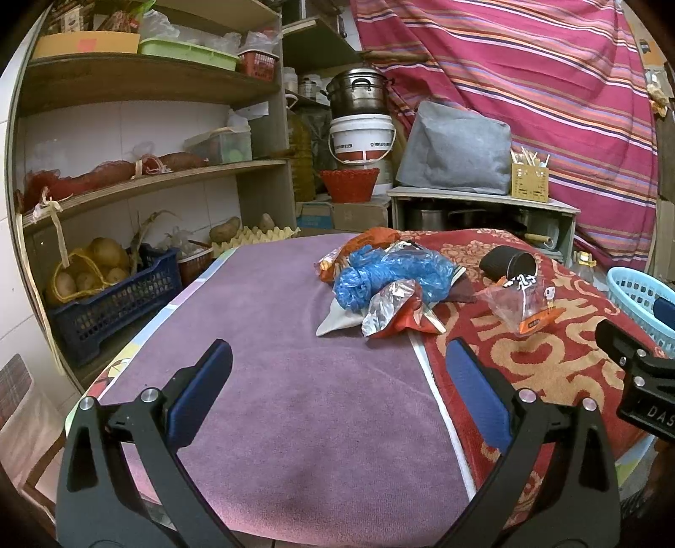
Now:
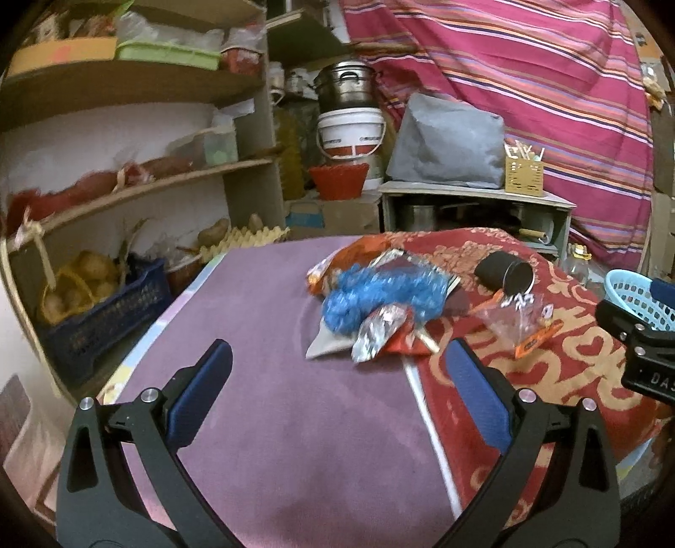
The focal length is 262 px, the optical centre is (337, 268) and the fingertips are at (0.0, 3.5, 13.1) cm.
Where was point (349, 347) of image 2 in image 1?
[358, 323]
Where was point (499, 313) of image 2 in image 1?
[503, 299]
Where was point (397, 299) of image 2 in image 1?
[406, 277]
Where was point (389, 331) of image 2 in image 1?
[398, 306]
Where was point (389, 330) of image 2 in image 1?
[397, 306]
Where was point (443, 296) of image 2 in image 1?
[449, 279]
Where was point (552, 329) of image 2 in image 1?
[555, 311]
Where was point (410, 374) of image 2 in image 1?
[418, 351]
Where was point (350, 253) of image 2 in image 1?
[361, 243]
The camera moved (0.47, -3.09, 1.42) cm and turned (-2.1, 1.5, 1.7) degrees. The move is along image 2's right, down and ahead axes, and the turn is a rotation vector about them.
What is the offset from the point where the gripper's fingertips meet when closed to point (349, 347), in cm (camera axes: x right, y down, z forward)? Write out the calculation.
Same point in image 1: (358, 323)
Lens distortion: small
With the camera's turn undone = (358, 323) rotated by (2.1, -1.5, -1.7) degrees = (352, 312)
Disparity in y = 312 − 347 = -35 px
Pixels from centre = 312 − 268 = 44 px
Depth = (focal length × move down − pixels from centre × move ahead) ÷ disparity = (262 × (-3.09) − 44 × 1.42) ÷ (-35) = (-809.58 − 62.48) ÷ (-35) = -872.06 ÷ (-35) = 24.9 cm
Right of the camera ≈ 1.1 cm
Down from the camera ≈ 7.8 cm
From the fingertips = (right, down, depth) − fingertips = (1.1, 7.8, 24.9) − (0.0, 3.5, 13.1) = (1.1, 4.3, 11.8) cm
Between the fingers? no
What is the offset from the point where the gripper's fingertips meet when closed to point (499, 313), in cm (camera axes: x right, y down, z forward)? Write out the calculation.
Same point in image 1: (503, 299)
Lens distortion: too large to triangulate
Estimated depth ≈ 21.4 cm
Right of the camera ≈ 15.6 cm
Down from the camera ≈ 4.4 cm
From the fingertips = (right, down, depth) − fingertips = (15.6, 4.4, 21.4) − (0.0, 3.5, 13.1) = (15.6, 0.9, 8.3) cm
Between the fingers? no
